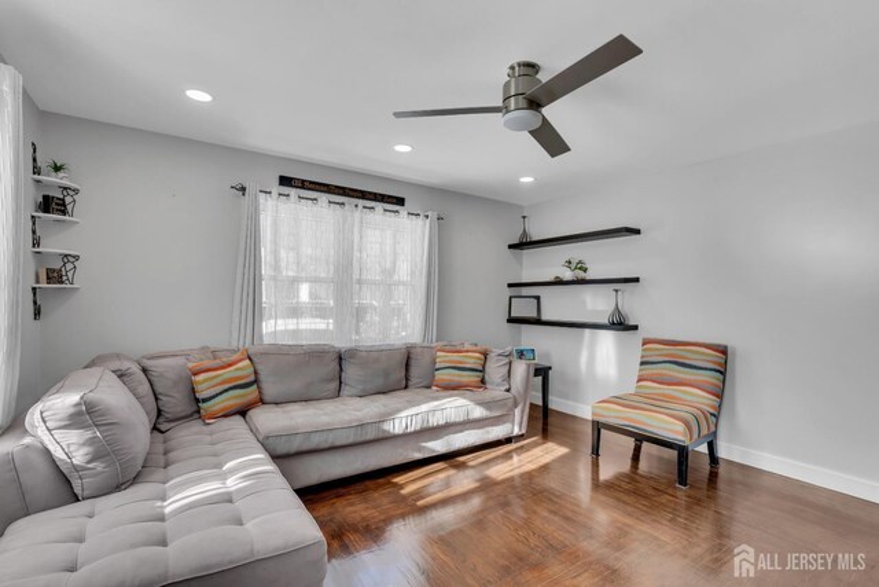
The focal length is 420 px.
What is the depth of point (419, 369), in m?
3.801
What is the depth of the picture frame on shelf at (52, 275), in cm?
268.8
